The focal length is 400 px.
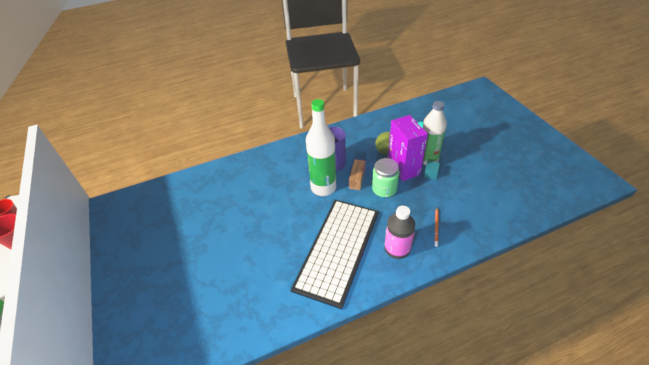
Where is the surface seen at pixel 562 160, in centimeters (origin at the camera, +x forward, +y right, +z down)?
(122.1, 72.7, -6.8)

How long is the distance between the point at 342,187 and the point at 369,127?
0.29 m

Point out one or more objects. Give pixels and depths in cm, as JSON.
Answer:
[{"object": "bottle", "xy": [400, 233], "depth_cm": 93.2}, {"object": "cube", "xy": [432, 170], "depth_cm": 116.9}, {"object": "jar", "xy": [385, 177], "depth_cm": 109.4}, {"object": "box", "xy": [407, 146], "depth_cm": 109.1}]

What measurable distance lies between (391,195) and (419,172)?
0.12 metres

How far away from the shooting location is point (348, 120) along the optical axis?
140.2cm

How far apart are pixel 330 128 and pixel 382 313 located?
3.346 ft

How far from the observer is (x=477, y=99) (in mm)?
1452

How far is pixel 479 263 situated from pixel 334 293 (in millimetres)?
381

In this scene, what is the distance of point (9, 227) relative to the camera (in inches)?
47.07

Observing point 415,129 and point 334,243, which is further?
point 415,129

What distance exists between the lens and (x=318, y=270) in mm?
978

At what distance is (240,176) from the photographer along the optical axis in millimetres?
1237

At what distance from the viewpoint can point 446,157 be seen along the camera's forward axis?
1.25 metres

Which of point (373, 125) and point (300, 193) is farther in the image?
point (373, 125)

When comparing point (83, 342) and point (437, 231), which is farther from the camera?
point (437, 231)

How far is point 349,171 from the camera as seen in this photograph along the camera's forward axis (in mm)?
1231

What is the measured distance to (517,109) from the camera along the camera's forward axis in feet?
4.60

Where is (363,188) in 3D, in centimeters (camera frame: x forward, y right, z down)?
(117.9, 11.6, 1.8)
